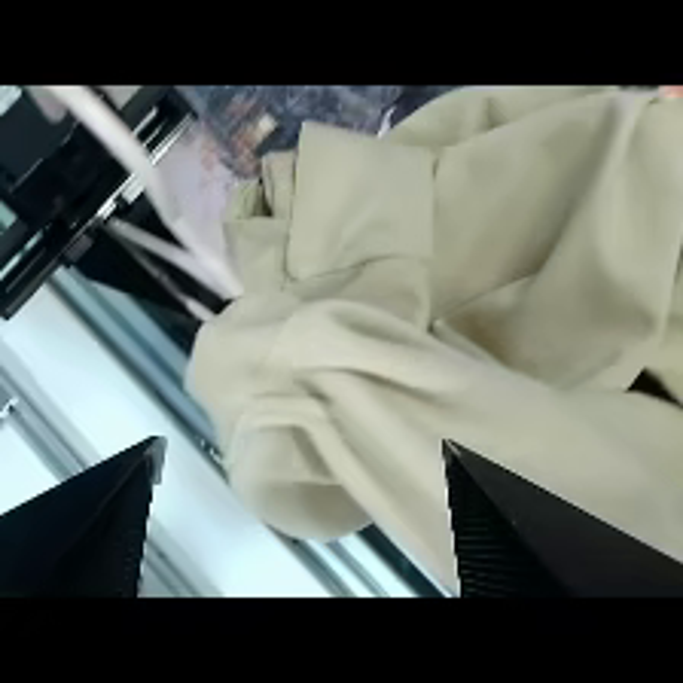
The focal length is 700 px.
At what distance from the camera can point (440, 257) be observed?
18.73 inches

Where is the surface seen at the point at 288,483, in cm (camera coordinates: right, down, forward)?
(-0.4, 4.6, 31.3)

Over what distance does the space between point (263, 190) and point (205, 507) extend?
0.802 ft

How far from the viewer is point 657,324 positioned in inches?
16.14

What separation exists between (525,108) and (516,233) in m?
0.086

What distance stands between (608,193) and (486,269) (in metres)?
0.088

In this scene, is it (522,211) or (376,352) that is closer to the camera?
(376,352)

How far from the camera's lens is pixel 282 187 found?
0.496m

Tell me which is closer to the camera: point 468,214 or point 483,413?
point 483,413

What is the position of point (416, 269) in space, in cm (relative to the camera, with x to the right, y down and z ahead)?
(8.0, -7.5, 46.7)

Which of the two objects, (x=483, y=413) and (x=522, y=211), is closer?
(x=483, y=413)

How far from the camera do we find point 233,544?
0.531m

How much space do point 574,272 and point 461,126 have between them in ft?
0.473

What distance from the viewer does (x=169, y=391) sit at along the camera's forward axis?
553 millimetres

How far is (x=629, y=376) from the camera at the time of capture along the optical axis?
0.423 metres

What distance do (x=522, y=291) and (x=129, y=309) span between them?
1.006 feet

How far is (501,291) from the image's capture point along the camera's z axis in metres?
0.453

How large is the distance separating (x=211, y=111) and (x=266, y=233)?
13.2cm

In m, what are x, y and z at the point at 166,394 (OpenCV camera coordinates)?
(-0.104, 0.011, 0.553)

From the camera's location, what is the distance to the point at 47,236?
0.357 metres

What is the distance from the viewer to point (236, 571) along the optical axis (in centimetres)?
53.0
